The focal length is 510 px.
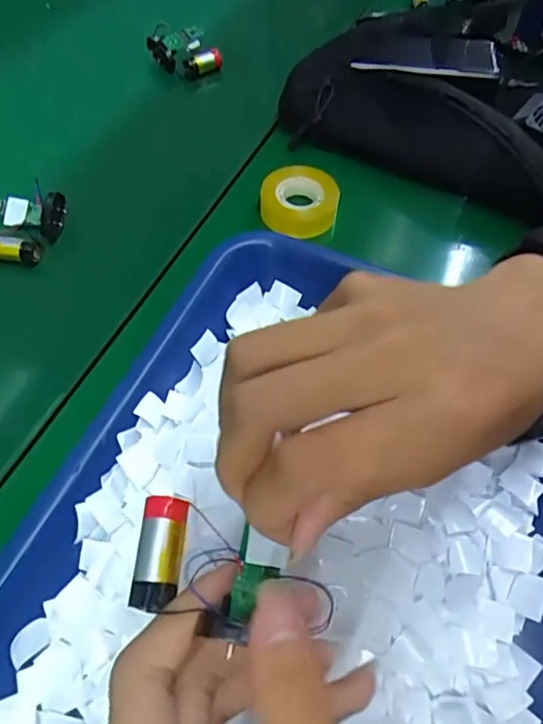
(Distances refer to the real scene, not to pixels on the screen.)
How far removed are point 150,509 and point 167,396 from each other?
102 mm

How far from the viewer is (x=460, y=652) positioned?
0.226 m

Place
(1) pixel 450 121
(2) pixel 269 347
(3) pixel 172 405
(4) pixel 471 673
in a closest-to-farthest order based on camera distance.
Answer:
(2) pixel 269 347 → (4) pixel 471 673 → (3) pixel 172 405 → (1) pixel 450 121

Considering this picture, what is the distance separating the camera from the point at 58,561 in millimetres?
238

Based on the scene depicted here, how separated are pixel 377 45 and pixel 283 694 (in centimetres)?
48.4

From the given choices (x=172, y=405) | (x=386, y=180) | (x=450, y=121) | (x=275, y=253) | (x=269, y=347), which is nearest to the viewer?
(x=269, y=347)

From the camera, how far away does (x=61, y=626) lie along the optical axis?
23.0 cm

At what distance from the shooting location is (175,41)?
1.543 feet

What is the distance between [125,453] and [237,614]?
11.6 centimetres

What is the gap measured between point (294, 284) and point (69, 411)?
0.366m

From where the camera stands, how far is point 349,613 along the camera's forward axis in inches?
9.23

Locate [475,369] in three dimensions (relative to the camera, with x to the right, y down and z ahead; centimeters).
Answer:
(6.2, 0.2, 15.4)

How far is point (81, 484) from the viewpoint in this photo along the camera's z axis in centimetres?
24.3

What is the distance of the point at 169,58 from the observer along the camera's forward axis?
0.464 metres

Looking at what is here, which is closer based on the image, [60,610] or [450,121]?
[60,610]

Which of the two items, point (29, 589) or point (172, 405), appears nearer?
point (29, 589)

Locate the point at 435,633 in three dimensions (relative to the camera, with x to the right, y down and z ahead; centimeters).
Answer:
(7.5, 12.4, 23.1)

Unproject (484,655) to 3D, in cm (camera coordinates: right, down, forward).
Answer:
(9.5, 13.0, 22.5)

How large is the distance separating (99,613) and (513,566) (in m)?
0.198

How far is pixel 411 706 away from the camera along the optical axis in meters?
0.219

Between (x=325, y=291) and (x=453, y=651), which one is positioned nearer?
(x=453, y=651)

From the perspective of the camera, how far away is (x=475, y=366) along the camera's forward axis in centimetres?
15.5

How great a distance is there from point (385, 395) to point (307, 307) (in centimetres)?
19.3
